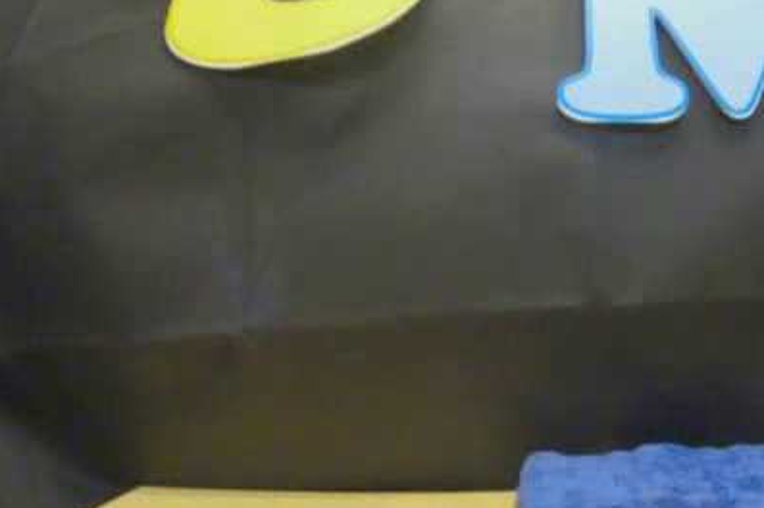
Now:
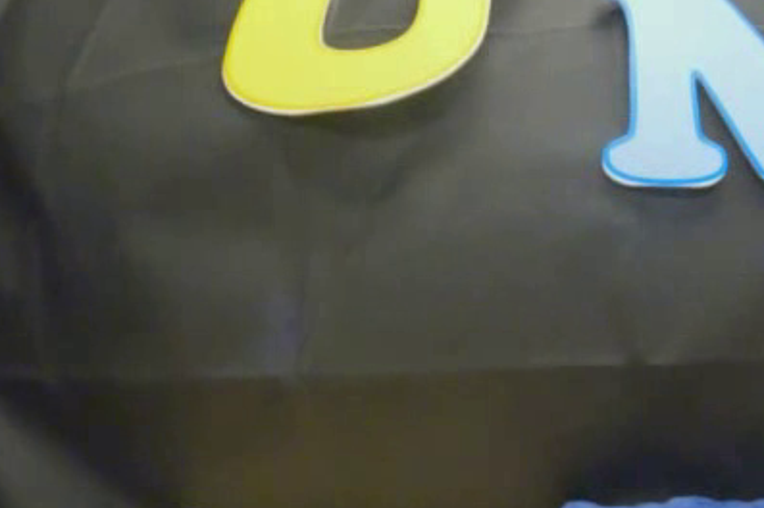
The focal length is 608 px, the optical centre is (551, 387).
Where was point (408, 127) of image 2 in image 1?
[357, 76]
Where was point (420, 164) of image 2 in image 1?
[369, 111]
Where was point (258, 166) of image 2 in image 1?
[204, 122]
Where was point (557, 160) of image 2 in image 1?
[510, 100]
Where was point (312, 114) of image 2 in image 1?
[256, 66]
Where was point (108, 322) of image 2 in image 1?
[58, 291]
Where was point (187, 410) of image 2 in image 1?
[140, 376]
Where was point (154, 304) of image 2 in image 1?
[103, 269]
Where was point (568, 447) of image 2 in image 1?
[530, 395]
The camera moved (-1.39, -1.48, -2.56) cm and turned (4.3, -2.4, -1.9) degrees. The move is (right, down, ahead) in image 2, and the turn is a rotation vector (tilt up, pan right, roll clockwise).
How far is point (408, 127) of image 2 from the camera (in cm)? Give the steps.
In image 1: (357, 76)
Lens distortion: too large to triangulate
Estimated depth ≈ 57.7 cm
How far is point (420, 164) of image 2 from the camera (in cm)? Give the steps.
In image 1: (369, 111)
Lens distortion: too large to triangulate
Estimated depth ≈ 58.0 cm
